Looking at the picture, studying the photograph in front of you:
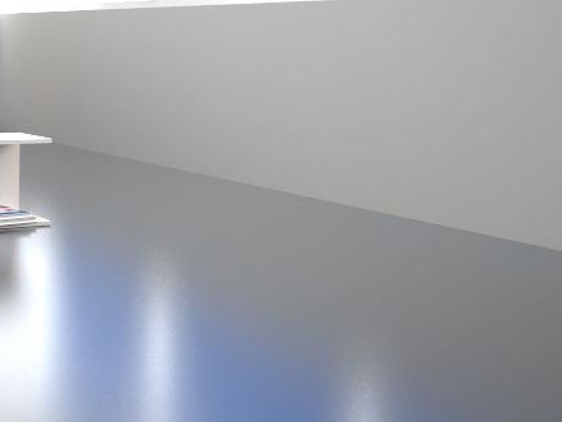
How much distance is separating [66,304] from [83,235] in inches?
40.7

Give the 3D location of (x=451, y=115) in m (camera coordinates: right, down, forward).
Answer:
(0.64, -0.36, 4.28)

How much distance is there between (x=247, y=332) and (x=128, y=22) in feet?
13.4

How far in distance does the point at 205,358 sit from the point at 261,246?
1.38 m

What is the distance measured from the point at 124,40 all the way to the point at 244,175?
146 centimetres

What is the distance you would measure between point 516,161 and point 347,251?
750mm

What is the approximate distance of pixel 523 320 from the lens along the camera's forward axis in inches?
113

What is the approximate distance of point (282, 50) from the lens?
515 cm

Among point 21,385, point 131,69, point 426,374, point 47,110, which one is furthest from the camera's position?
point 47,110

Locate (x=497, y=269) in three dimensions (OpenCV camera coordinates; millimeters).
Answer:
(654, 174, 3515)

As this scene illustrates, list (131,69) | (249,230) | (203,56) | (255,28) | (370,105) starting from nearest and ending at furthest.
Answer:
(249,230)
(370,105)
(255,28)
(203,56)
(131,69)

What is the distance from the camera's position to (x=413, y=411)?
6.94 ft

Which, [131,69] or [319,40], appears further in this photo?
[131,69]

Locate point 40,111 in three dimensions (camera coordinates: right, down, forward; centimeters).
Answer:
(-164, -68, 752)

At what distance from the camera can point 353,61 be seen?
473 cm

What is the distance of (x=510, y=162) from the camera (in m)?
4.05

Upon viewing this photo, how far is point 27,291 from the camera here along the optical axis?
116 inches

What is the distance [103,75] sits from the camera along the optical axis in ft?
21.9

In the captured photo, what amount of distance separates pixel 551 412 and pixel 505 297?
0.99 m

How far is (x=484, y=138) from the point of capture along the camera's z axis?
4.15 m

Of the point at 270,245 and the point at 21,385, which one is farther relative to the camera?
the point at 270,245

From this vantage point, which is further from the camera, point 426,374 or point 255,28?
point 255,28

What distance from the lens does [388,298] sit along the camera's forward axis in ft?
9.98
